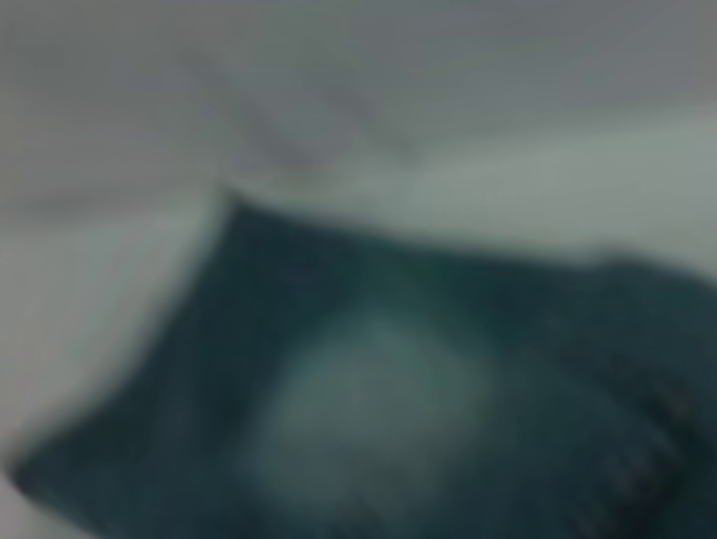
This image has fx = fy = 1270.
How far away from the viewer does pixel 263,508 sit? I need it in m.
Around 0.523 m.
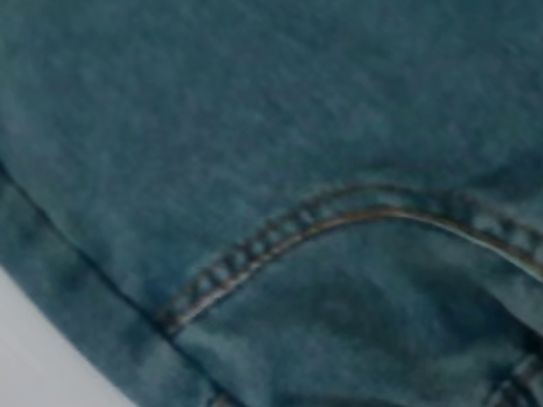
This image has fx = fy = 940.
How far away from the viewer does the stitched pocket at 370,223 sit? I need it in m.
Around 0.263 m.
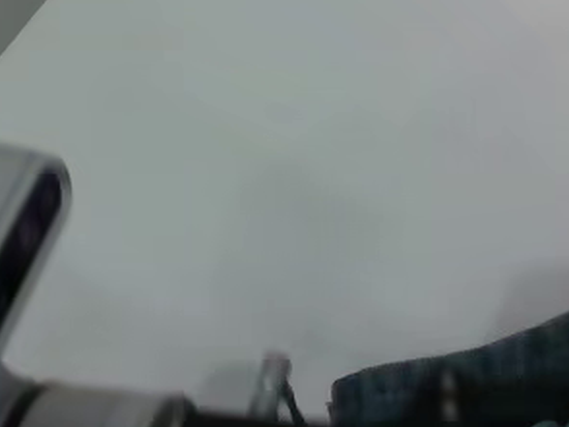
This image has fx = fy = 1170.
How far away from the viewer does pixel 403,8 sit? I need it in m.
Around 0.652 m.
